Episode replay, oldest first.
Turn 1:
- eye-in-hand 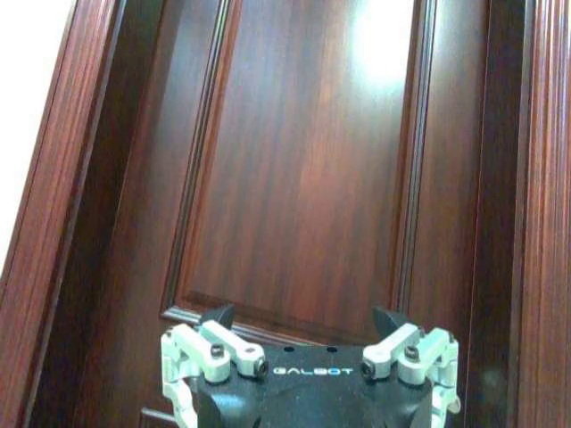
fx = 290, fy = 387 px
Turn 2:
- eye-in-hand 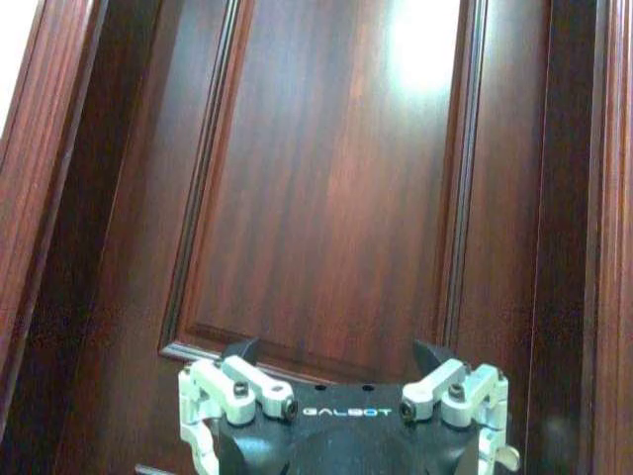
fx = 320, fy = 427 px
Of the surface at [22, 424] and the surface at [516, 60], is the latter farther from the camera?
yes
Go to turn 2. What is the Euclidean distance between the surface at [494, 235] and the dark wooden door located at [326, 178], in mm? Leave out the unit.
269
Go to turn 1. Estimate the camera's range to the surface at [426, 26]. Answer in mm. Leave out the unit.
583
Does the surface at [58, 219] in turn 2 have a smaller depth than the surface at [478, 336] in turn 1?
yes
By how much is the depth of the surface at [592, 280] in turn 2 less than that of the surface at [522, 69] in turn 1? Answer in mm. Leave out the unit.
85
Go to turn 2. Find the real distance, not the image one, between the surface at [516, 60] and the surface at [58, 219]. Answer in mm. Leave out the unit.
694
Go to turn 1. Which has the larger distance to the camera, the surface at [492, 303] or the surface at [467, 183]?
surface at [467, 183]
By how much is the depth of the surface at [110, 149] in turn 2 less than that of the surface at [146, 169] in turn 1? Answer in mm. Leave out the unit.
70
